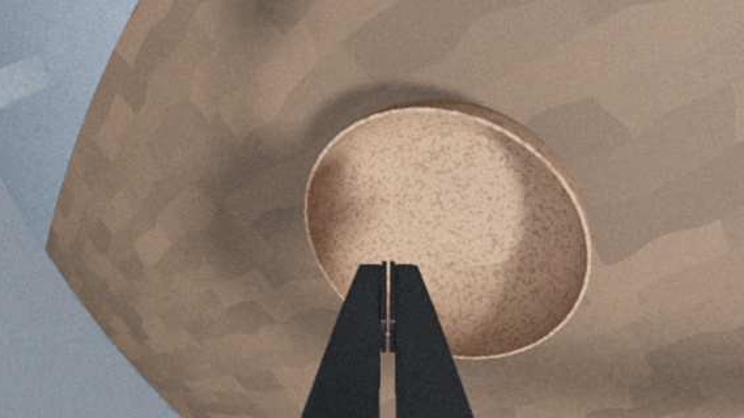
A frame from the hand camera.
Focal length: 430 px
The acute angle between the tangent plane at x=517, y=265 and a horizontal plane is 38°.
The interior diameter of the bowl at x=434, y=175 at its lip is 0.139 meters.
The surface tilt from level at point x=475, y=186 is 0°.
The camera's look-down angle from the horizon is 50°.
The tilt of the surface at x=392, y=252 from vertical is 45°.
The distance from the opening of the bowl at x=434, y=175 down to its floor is 0.050 meters.
